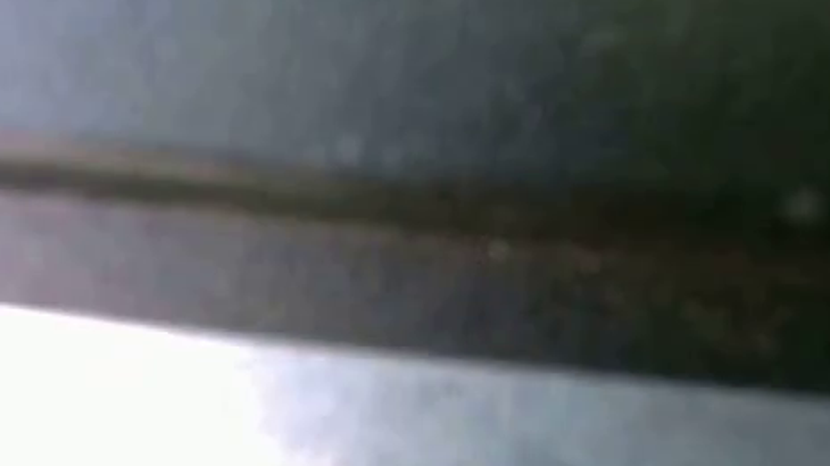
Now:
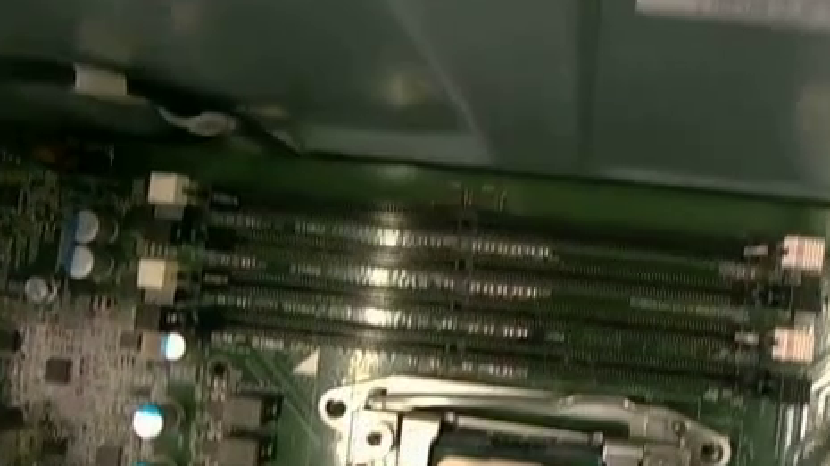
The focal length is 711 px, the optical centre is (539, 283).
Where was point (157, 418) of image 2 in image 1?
out of view
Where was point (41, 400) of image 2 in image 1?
out of view
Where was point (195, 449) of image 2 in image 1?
out of view
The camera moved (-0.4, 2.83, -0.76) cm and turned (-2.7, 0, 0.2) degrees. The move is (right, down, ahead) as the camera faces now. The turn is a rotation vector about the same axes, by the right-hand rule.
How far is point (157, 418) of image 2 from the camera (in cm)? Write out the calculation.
Match in image 1: out of view, so can't triangulate
Depth by eye: about 17.6 cm
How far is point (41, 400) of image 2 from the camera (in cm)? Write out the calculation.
Match in image 1: out of view, so can't triangulate
Depth by eye: about 18.6 cm
